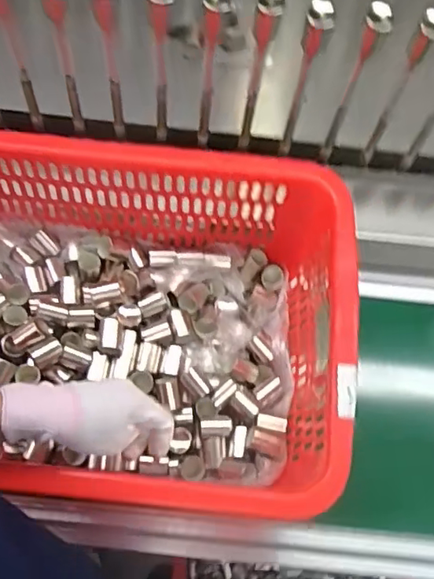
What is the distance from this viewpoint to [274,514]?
0.465 metres

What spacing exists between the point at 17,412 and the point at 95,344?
0.219 metres

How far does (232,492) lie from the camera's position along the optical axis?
46.9 cm

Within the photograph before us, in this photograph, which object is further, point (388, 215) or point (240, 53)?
point (240, 53)

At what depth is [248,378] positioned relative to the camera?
0.657 metres

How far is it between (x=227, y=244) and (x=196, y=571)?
0.825m

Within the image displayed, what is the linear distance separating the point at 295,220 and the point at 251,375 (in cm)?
18.2

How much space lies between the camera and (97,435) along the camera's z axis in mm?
448

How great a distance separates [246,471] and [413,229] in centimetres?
37.8

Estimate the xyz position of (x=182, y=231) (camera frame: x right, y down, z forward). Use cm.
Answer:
(-4.5, -6.6, 71.5)

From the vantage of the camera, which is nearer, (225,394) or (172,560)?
(225,394)

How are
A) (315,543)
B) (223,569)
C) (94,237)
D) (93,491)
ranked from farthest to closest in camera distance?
(223,569), (94,237), (315,543), (93,491)

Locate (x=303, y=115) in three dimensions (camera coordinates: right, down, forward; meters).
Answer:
(0.135, -0.268, 0.978)

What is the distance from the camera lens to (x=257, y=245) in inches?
28.16

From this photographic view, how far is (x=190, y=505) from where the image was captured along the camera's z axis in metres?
0.460

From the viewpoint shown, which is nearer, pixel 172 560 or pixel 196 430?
pixel 196 430

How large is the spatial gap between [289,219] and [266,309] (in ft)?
0.383

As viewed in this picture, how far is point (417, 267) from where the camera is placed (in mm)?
786

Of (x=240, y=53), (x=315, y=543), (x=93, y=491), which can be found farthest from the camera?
(x=240, y=53)

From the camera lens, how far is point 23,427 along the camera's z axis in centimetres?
43.3

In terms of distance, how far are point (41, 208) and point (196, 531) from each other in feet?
1.379

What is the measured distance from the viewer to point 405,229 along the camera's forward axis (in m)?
0.744

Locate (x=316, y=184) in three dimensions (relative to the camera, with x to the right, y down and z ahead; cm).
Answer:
(10.1, -10.3, 62.0)
